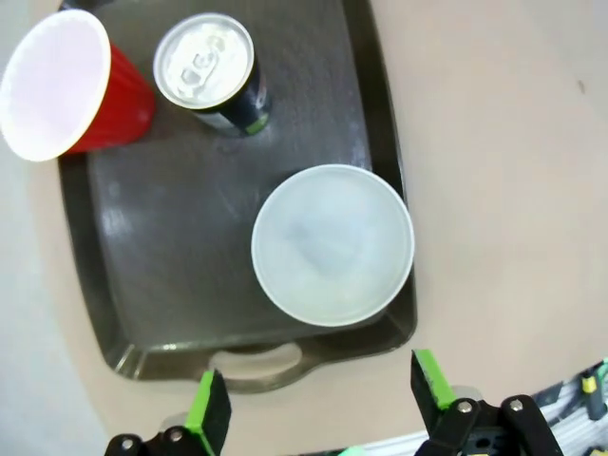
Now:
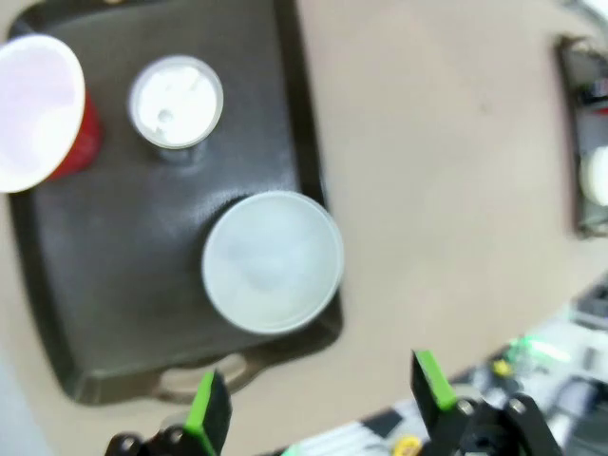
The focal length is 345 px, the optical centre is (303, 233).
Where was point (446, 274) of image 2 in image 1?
[540, 275]
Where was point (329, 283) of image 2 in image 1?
[399, 276]
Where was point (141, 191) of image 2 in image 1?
[196, 164]
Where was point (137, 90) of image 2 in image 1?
[160, 51]
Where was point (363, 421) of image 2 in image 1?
hidden
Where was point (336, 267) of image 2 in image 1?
[407, 257]
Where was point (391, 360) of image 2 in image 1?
[467, 369]
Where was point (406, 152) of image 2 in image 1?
[498, 128]
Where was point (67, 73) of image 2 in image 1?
[97, 42]
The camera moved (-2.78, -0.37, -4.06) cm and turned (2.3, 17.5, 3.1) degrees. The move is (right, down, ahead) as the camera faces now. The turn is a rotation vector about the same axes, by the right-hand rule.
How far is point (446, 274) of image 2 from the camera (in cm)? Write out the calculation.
Match in image 1: (540, 275)
Lens distortion: too large to triangulate
Estimated depth ≈ 39.9 cm
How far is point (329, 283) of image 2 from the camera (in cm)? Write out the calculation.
Match in image 1: (399, 276)
Lens distortion: small
Corrected for the turn = (399, 276) rotated by (-2.3, -17.5, -3.1) degrees = (294, 286)
Disparity in x = 294 − 329 = -35 px
Pixels from centre = 294 − 303 = -9 px
Depth = (focal length × move right − pixels from centre × move ahead) / disparity = (345 × (-2.78) − (-9) × (-4.06)) / (-35) = (-959.1 − 36.54) / (-35) = -995.64 / (-35) = 28.4 cm
